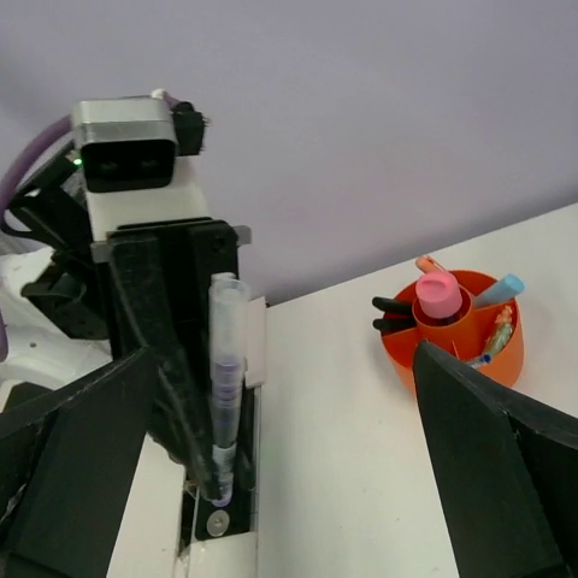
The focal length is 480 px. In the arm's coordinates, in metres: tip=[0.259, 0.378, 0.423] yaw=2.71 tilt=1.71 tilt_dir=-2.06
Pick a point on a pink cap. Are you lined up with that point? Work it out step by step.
Pink cap: pixel (438, 294)
Going straight down, the gripper lands: below the image
Error right in the image: about 0.060 m
Error up in the image: about 0.254 m
Image right, in the arm's axes = (cos(yaw), sin(yaw)) = (cos(2.71), sin(2.71)) = (-0.908, 0.418)
Image up, in the arm's axes = (-sin(yaw), cos(yaw)) = (-0.418, -0.908)
Move = error right * image right + error up * image up = 0.060 * (-0.908, 0.418) + 0.254 * (-0.418, -0.908) = (-0.161, -0.206) m
Target = tip + move = (0.259, 0.378) + (-0.161, -0.206) = (0.098, 0.172) m
Length of the move = sqrt((-0.161)^2 + (-0.206)^2) = 0.261 m
Lined up (within 0.02 m)? 0.261 >= 0.02, so no
